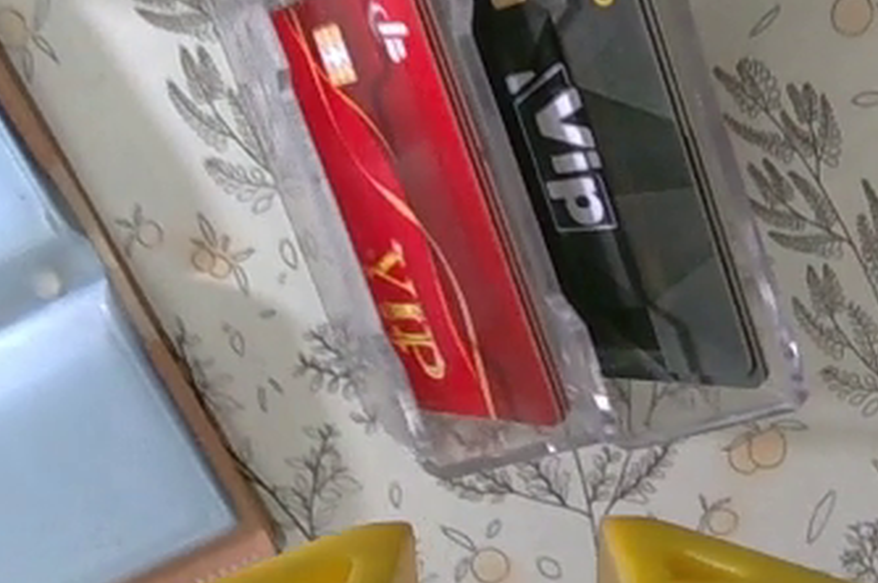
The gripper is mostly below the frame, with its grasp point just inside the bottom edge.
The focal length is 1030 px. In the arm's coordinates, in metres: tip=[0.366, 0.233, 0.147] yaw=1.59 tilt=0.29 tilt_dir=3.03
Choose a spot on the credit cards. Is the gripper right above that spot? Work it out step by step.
Credit cards: at (424, 206)
Spot straight below the gripper: (482, 302)
Gap right in the picture: about -0.010 m
Gap up in the picture: about 0.016 m
Picture right, in the arm's axes = (cos(yaw), sin(yaw)) = (cos(1.59), sin(1.59)) = (-0.019, 1.000)
Picture up, in the arm's axes = (-sin(yaw), cos(yaw)) = (-1.000, -0.019)
Move = gap right * picture right + gap up * picture up = -0.010 * (-0.019, 1.000) + 0.016 * (-1.000, -0.019) = (-0.016, -0.010) m
Target = tip + move = (0.366, 0.233) + (-0.016, -0.010) = (0.350, 0.223) m
Distance to move = sqrt((-0.016)^2 + (-0.010)^2) = 0.019 m
Lined up (within 0.02 m)? 0.019 < 0.02, so yes
